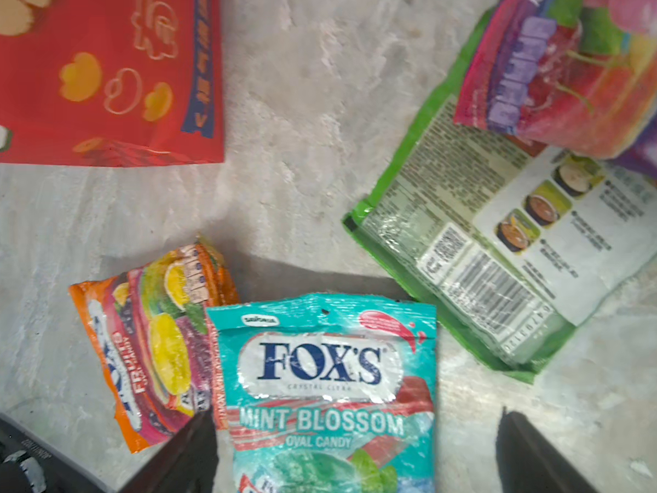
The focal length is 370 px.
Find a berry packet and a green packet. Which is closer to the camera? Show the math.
Berry packet: at (326, 380), depth: about 21.5 cm
Green packet: at (508, 229), depth: about 17.7 cm
Comparison: 17.7 < 21.5
Closer: green packet
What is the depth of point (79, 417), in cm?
35.3
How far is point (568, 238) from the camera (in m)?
0.168
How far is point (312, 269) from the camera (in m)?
0.235
